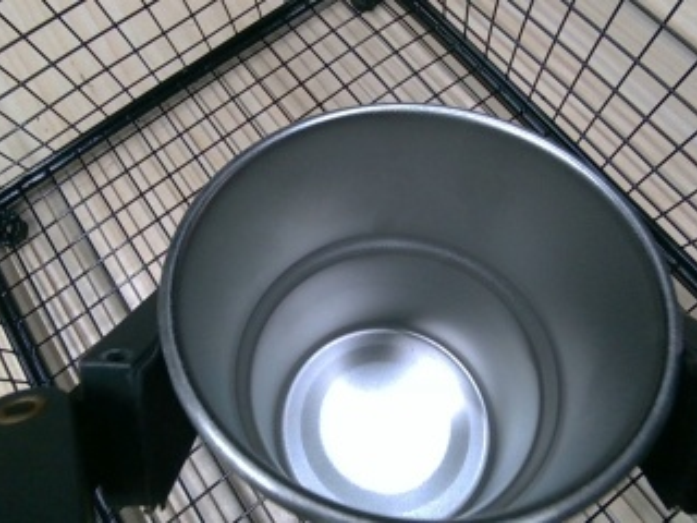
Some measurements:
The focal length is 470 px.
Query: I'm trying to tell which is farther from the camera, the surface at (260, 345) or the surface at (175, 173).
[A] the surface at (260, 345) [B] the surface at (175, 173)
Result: B
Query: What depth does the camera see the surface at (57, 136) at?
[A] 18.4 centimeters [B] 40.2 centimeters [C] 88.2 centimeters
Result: A
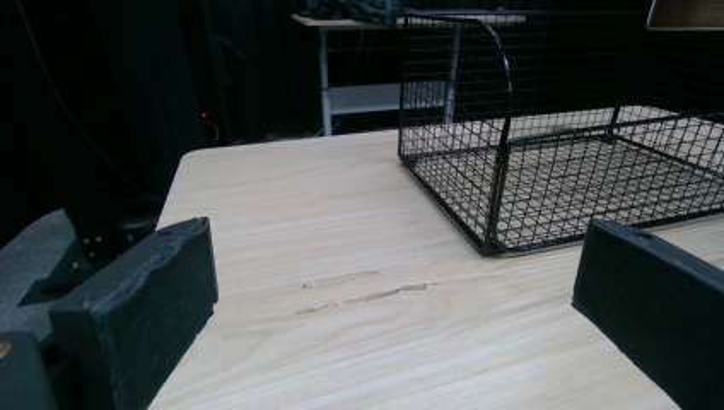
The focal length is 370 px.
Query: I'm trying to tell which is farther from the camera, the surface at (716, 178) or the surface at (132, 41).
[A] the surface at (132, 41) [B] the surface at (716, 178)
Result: A
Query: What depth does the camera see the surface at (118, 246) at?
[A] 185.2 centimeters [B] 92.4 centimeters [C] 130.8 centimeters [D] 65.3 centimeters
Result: C
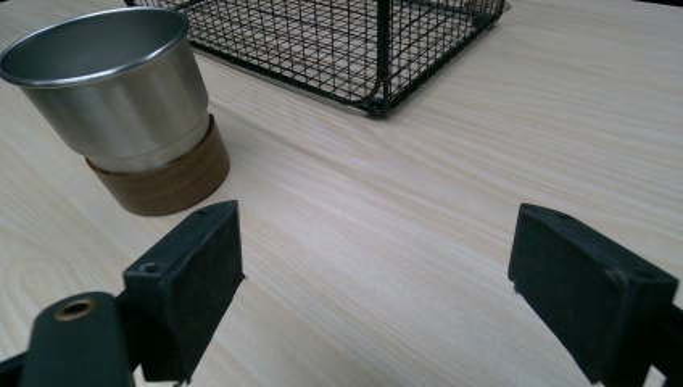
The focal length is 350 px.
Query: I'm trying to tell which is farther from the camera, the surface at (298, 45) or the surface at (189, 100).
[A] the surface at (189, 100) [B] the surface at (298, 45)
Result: B
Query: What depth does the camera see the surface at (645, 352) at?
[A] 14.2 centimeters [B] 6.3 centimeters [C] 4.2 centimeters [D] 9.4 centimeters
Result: B
